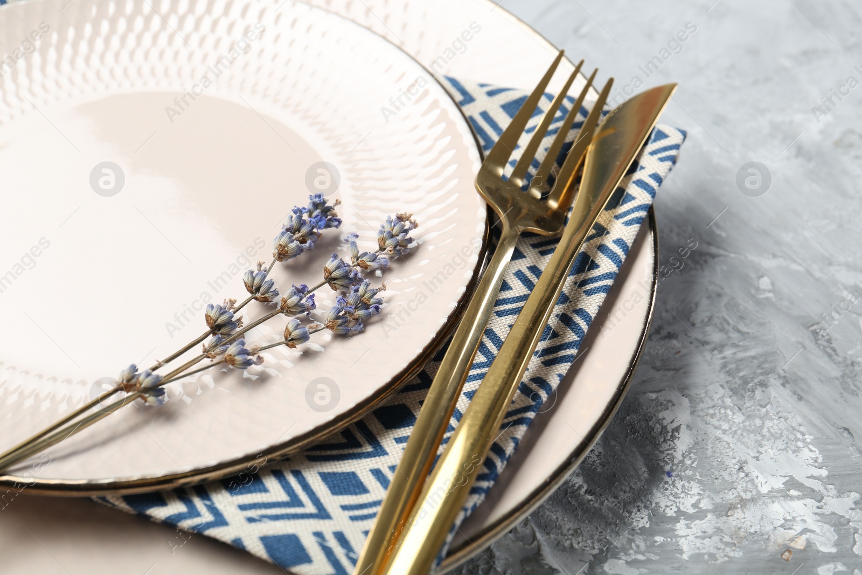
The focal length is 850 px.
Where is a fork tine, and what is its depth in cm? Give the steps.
Pixel: (578, 150)
Edge pixels: (553, 205), (611, 77)
Span in pixels = √((611 - 553)² + (205 - 77)²) = 141 px
Real span ≈ 4.6 cm
Distance = focal length · real span / span in pixels = 850 · 4.6 / 141 = 27.7 cm
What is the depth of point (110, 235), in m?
0.255
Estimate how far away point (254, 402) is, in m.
0.227
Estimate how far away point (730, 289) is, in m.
0.334
